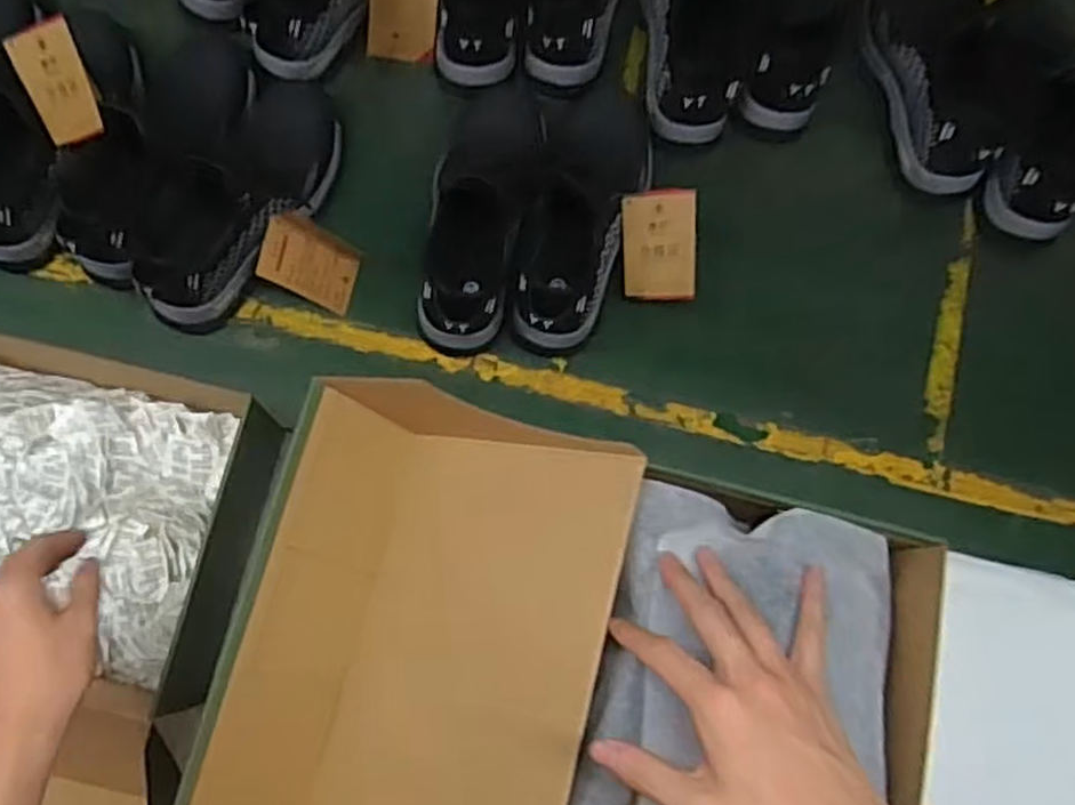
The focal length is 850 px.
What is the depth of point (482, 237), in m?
0.774
